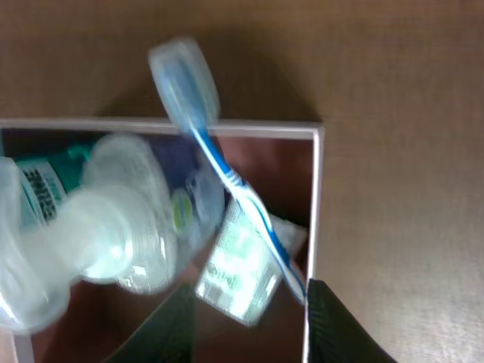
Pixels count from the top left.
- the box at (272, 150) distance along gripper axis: 15.3 cm
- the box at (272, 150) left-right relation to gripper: Right
